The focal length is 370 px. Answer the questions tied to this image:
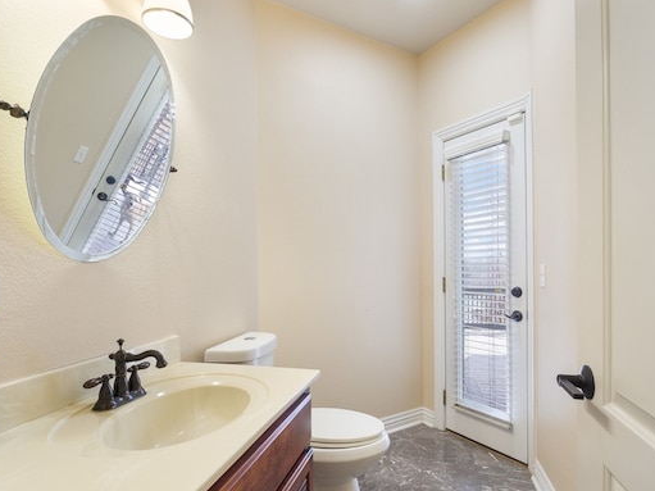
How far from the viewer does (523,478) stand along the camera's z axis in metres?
1.96

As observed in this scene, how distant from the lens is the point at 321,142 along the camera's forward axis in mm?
2332

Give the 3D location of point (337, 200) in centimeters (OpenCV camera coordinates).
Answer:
(7, -29, 238)

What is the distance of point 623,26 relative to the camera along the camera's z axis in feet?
2.02

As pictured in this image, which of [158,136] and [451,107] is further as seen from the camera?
[451,107]

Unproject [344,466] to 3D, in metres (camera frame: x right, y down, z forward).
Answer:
(0.06, 0.85, 1.42)

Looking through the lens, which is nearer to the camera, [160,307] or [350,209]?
[160,307]

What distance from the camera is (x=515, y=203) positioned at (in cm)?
214

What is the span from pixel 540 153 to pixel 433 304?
118 centimetres

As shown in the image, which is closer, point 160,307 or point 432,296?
point 160,307

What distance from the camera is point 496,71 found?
87.7 inches

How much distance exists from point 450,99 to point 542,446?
2146mm

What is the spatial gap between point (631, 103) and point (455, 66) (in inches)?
85.2

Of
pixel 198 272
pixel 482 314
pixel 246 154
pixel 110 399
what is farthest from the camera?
pixel 482 314

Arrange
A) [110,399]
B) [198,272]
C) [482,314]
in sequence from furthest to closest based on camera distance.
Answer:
[482,314]
[198,272]
[110,399]

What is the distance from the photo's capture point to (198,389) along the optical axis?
1.14m

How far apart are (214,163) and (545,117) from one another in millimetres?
1627

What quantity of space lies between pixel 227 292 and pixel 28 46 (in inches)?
43.8

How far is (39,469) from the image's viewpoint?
67 centimetres

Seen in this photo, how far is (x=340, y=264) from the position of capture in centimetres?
237

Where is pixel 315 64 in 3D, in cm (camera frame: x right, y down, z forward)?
(-7, -113, 234)

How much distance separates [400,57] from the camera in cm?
270

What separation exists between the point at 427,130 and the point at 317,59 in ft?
3.00
